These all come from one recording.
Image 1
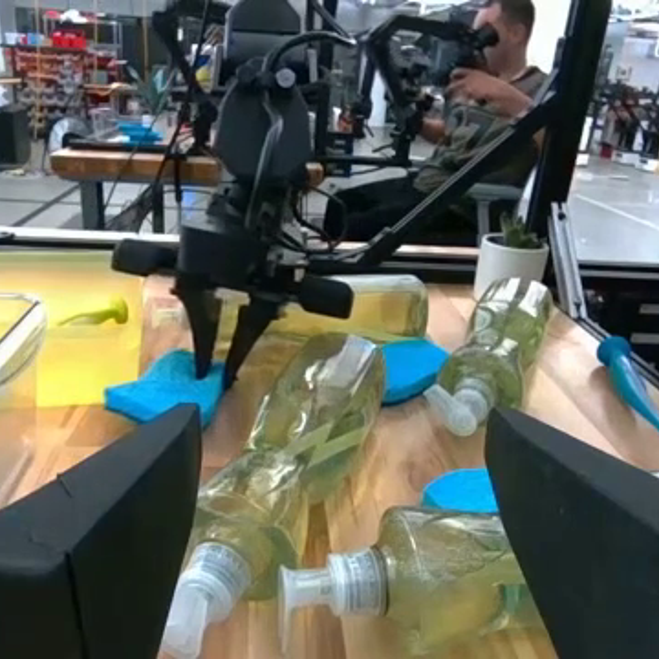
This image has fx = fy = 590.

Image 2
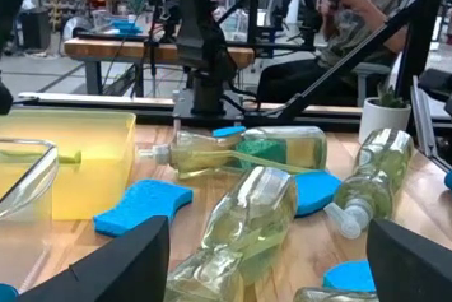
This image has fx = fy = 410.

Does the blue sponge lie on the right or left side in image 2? left
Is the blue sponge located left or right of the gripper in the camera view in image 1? left
